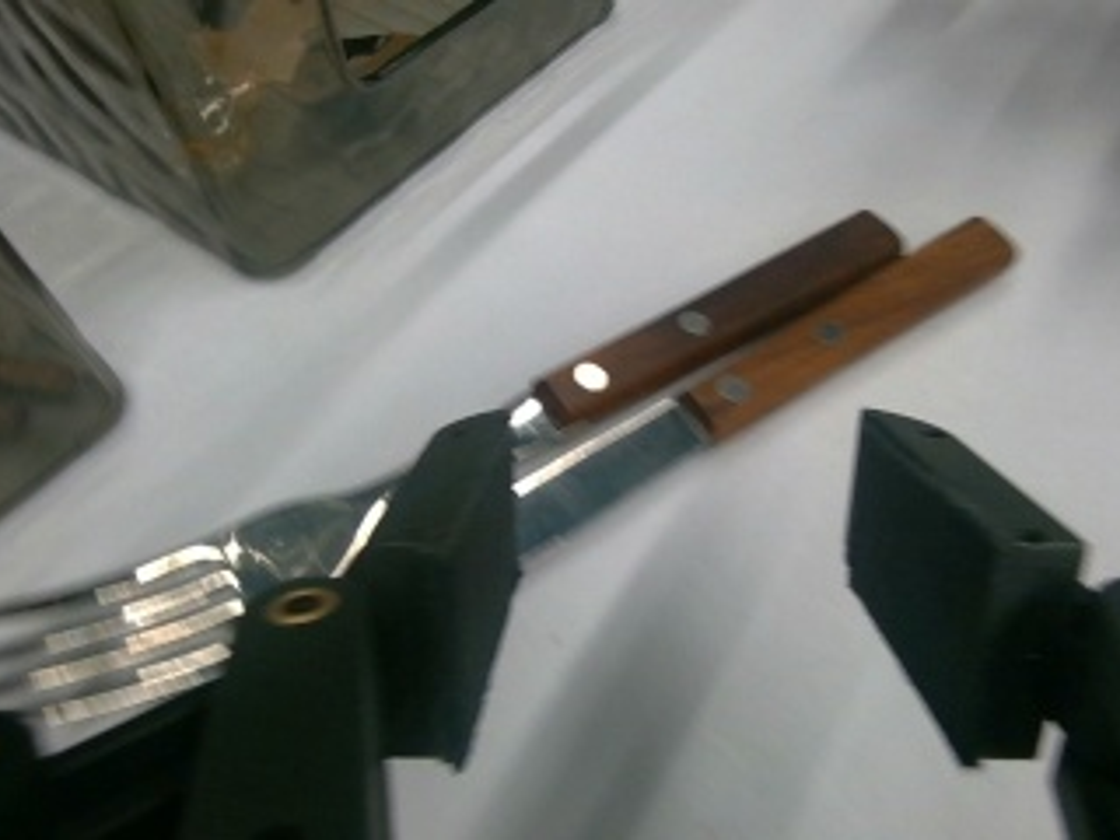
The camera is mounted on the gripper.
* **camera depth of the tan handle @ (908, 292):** 17cm
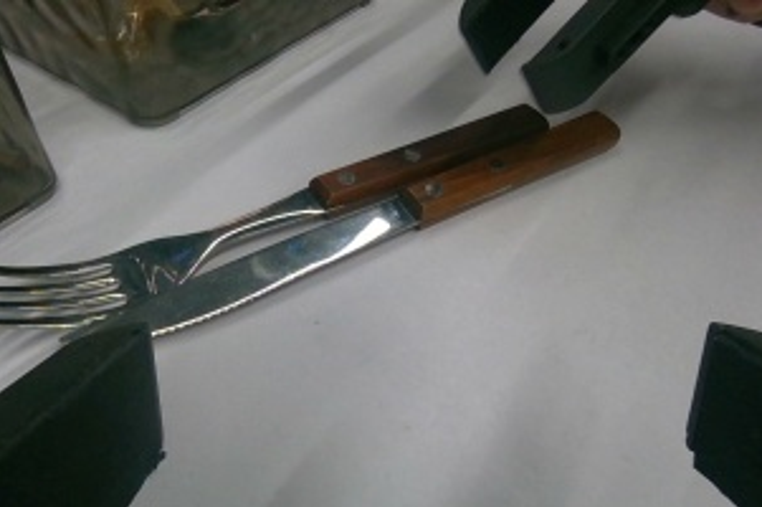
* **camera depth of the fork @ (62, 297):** 15cm
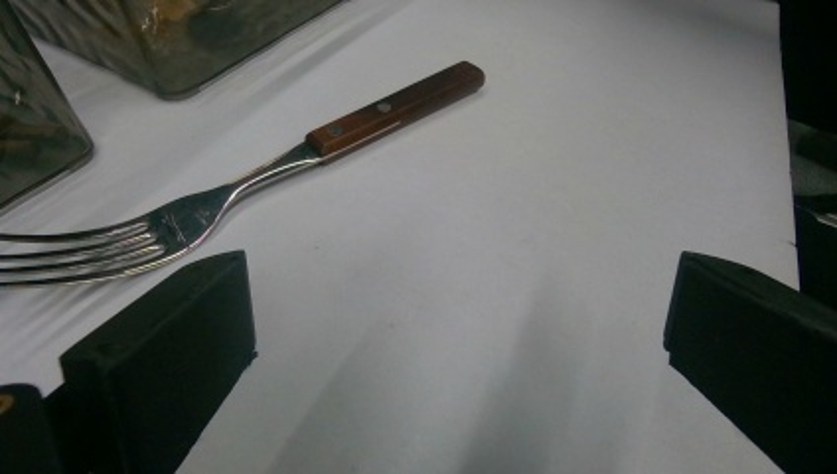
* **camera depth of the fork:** 14cm
